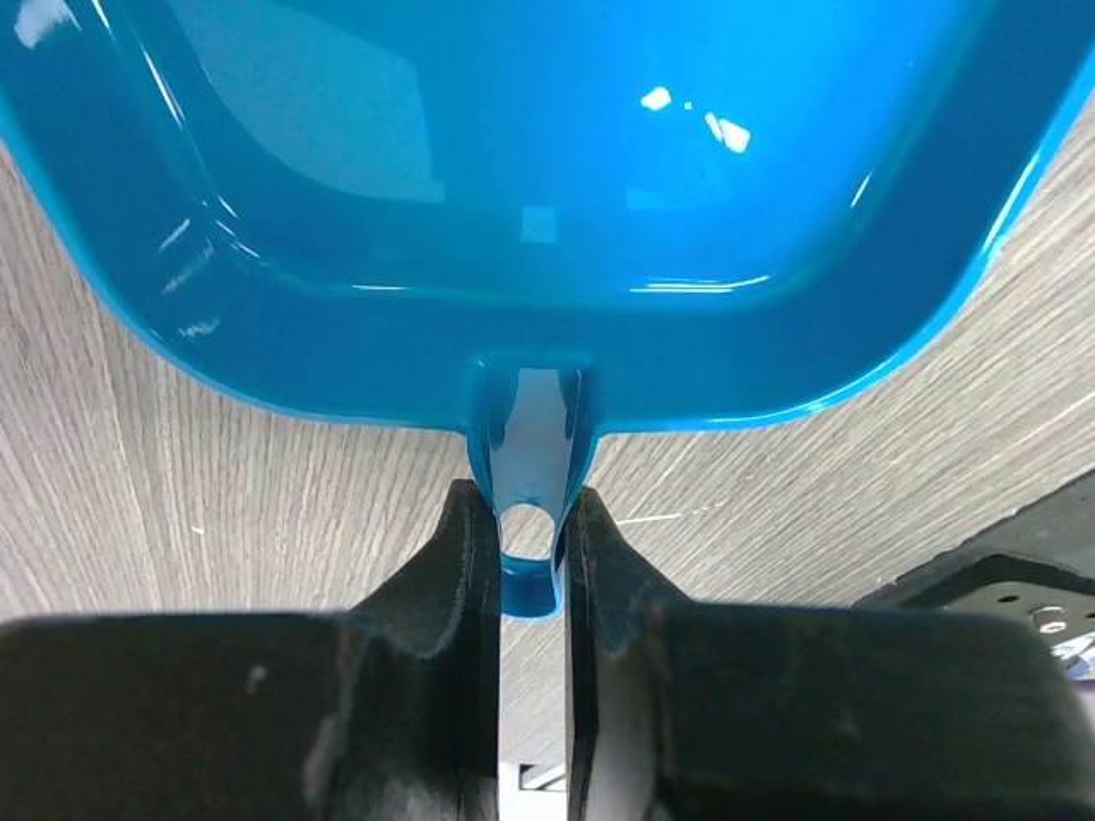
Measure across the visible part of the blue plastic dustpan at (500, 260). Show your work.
Real span ≈ 11.3 cm
Opposite edges: (77, 260), (988, 260)
Span in the image = 988 − 77 = 911 px
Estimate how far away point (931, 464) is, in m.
0.170
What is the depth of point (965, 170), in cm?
8.5
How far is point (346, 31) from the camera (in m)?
0.087
